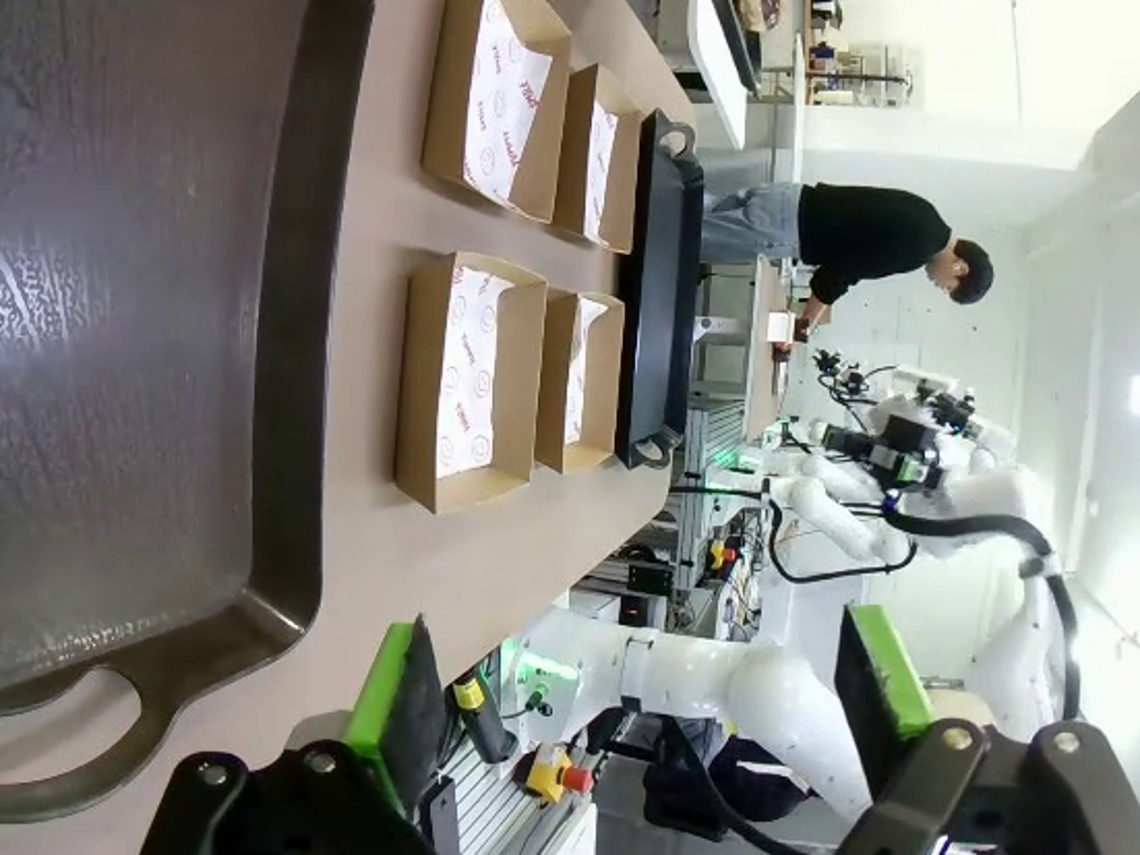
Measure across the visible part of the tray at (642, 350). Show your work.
True span ≈ 40.9 cm
Edges: (644, 463), (670, 123)
Span in pixels = √((670 − 644)² + (463 − 123)²) = 341 px
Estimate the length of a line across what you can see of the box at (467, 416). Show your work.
True span ≈ 15.6 cm
Edges: (461, 505), (480, 256)
Span in pixels = √((480 − 461)² + (505 − 256)²) = 250 px
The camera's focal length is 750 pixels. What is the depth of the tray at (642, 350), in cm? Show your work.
Distance from the camera = focal length × true span ÷ span in pixels = 750 × 40.9 ÷ 341 = 90.0 cm
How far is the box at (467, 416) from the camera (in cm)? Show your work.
Distance from the camera = focal length × true span ÷ span in pixels = 750 × 15.6 ÷ 250 = 46.8 cm
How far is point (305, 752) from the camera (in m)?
0.089
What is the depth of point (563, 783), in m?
1.024
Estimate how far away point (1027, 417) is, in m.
4.298
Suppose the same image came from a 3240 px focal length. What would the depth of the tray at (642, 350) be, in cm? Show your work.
Distance from the camera = focal length × true span ÷ span in pixels = 3240 × 40.9 ÷ 341 = 388.6 cm
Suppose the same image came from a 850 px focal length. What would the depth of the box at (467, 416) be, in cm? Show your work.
Distance from the camera = focal length × true span ÷ span in pixels = 850 × 15.6 ÷ 250 = 53.0 cm
